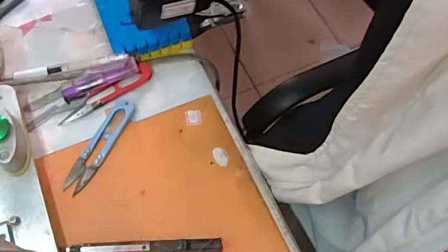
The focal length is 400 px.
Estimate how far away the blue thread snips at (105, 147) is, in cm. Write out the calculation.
Opposite edges: (127, 100), (66, 190)
Physical size ≈ 10.1 cm
Apparent size = √((127 - 66)² + (190 - 100)²) = 109 px
Depth = focal length · physical size / apparent size = 400 · 10.1 / 109 = 37.1 cm
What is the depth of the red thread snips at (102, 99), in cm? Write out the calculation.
Opposite edges: (59, 124), (150, 66)
Physical size ≈ 10.6 cm
Apparent size = √((150 - 59)² + (124 - 66)²) = 108 px
Depth = focal length · physical size / apparent size = 400 · 10.6 / 108 = 39.3 cm
